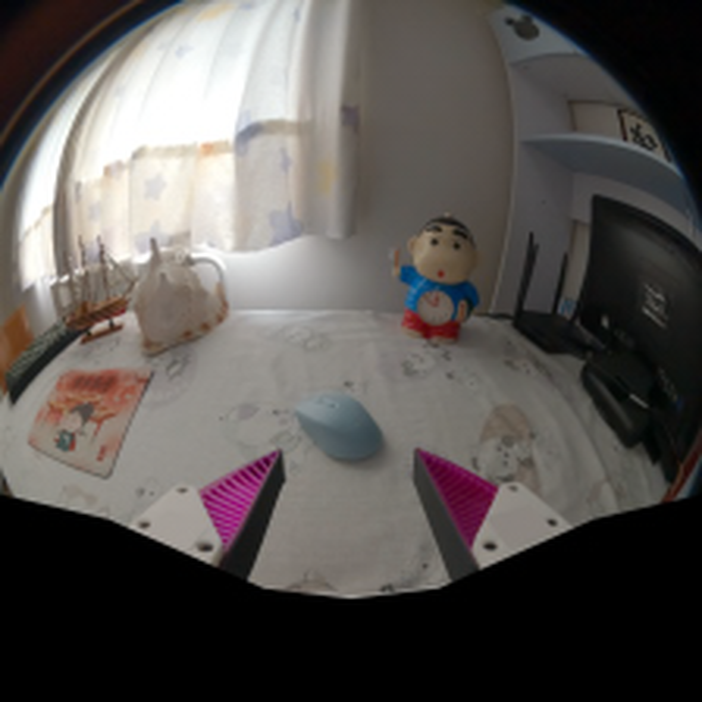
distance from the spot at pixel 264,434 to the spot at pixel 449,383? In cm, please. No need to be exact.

26 centimeters.

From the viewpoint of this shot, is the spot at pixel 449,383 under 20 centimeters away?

No.

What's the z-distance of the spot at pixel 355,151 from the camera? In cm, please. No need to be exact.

51 centimeters.

